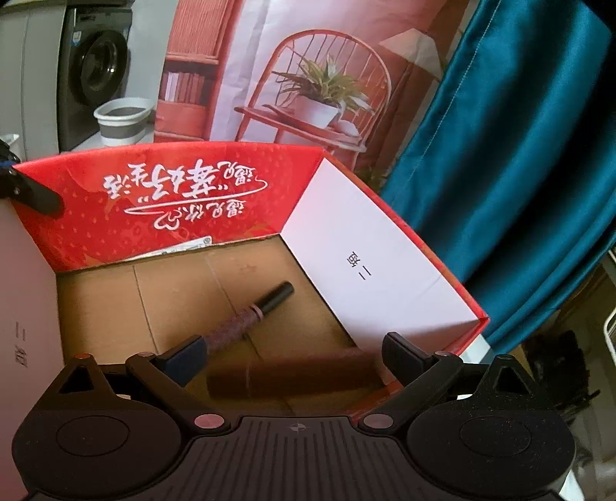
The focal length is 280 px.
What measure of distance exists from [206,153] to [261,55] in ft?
2.437

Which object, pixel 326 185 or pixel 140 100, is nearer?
pixel 326 185

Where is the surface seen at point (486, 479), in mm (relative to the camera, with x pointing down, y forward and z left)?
(38, 33, -35)

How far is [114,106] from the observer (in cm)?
129.9

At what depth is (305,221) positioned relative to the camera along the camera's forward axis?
0.318 m

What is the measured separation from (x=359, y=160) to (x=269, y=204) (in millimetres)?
820

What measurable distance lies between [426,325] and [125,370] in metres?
0.221

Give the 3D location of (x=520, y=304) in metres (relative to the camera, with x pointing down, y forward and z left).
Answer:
(0.063, 0.402, -0.411)

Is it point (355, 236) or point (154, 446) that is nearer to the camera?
point (154, 446)

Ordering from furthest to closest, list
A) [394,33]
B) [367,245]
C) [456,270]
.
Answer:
[394,33], [456,270], [367,245]

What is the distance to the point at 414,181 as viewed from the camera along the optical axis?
1.401 feet

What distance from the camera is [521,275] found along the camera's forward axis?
0.365 metres

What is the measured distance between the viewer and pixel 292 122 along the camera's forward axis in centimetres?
88.1

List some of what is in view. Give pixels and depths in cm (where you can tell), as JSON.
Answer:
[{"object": "black cap", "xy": [276, 298], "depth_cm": 27.7}, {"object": "white bucket", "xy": [122, 118], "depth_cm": 117.4}, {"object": "washing machine", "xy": [95, 70], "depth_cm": 106.8}, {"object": "dark red tube", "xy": [296, 376]}, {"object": "box", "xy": [192, 200], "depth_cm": 24.9}]

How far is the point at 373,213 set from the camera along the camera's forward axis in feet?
0.832

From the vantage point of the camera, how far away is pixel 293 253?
33.9 centimetres

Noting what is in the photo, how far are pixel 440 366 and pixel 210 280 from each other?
241 mm

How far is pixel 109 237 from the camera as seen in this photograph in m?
0.224
